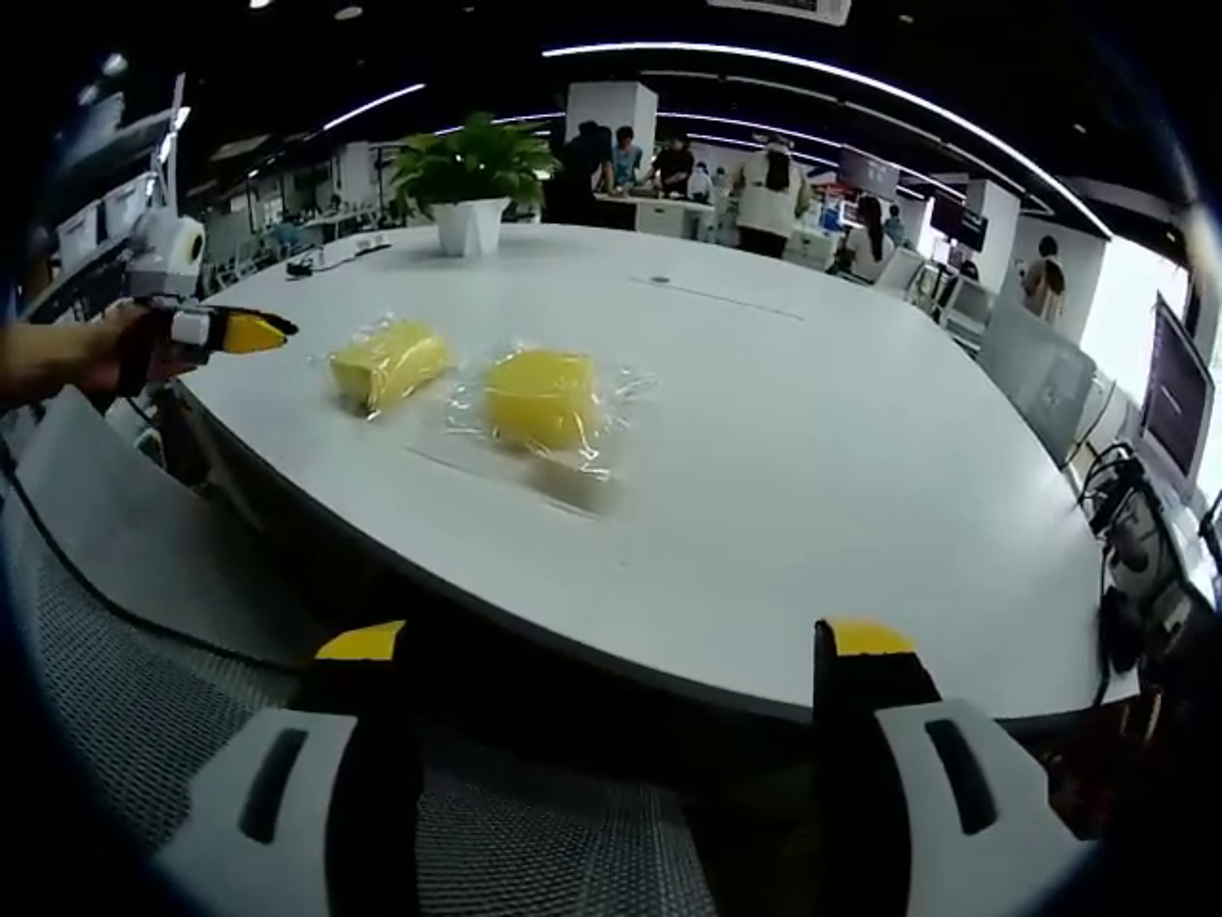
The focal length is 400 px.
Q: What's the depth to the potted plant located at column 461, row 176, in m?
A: The potted plant located at column 461, row 176 sits about 0.628m away.
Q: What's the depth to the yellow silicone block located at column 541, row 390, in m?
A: The yellow silicone block located at column 541, row 390 sits about 0.257m away.
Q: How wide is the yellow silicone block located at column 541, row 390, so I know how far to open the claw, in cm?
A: I'd estimate 7.3cm.
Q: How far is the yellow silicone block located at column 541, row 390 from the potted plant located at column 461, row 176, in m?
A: About 0.684m, straight-line.
